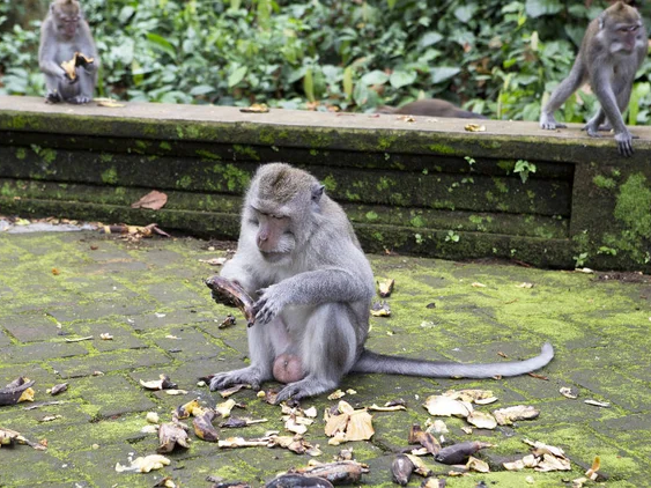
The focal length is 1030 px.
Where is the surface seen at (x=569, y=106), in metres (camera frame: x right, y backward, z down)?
(2.10, -8.85, -1.18)

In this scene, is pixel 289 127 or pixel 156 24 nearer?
pixel 289 127

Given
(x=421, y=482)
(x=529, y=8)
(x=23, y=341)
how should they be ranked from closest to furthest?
(x=421, y=482)
(x=23, y=341)
(x=529, y=8)

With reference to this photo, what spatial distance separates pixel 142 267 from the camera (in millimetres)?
6579

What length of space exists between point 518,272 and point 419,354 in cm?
184

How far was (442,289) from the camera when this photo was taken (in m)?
6.28

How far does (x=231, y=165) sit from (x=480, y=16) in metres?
4.96

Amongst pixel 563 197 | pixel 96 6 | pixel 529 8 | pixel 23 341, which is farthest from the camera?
pixel 96 6

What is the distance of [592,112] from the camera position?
358 inches

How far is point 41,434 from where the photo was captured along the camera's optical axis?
3971 millimetres

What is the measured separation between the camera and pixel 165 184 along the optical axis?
24.6ft

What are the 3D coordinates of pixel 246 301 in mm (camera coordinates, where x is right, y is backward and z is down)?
(-334, -4376, 243)

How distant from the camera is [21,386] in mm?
4298

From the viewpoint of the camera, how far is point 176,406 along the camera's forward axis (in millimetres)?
4288

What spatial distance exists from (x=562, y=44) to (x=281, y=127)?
4.29m

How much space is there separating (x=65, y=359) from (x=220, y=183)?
108 inches

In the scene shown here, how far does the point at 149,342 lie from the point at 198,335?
0.27 metres

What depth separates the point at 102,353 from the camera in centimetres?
496

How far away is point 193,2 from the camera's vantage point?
11.6 metres

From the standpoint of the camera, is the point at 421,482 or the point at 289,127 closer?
the point at 421,482

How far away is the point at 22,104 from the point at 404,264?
337cm

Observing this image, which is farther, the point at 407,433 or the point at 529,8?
the point at 529,8

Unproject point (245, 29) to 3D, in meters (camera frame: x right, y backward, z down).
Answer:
(-0.88, -11.39, -2.37)
